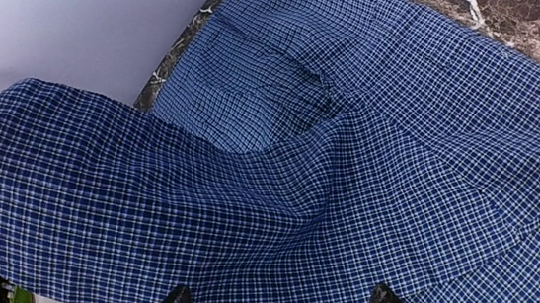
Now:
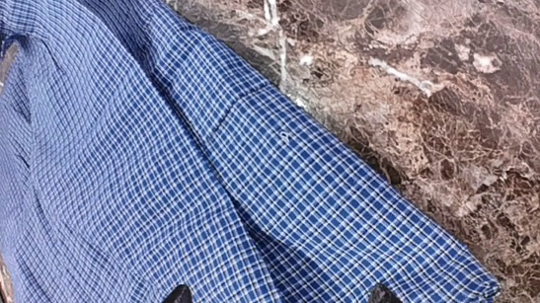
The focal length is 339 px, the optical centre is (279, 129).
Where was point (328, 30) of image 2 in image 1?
[520, 26]
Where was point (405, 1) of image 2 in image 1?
out of view
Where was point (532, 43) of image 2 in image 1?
out of view
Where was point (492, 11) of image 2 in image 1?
out of view
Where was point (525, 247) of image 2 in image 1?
out of view
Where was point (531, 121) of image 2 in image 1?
out of view
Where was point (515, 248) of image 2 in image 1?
out of view
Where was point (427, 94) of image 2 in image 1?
out of view
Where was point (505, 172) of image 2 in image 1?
out of view
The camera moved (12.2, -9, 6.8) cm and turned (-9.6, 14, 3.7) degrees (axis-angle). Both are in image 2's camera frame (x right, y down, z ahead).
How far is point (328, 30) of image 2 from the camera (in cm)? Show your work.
Match in image 1: (520, 26)
Lens distortion: too large to triangulate
Depth by eye ≈ 20.8 cm
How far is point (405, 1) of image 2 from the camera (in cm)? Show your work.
Match in image 1: out of view, so can't triangulate
Depth by eye ≈ 19.0 cm
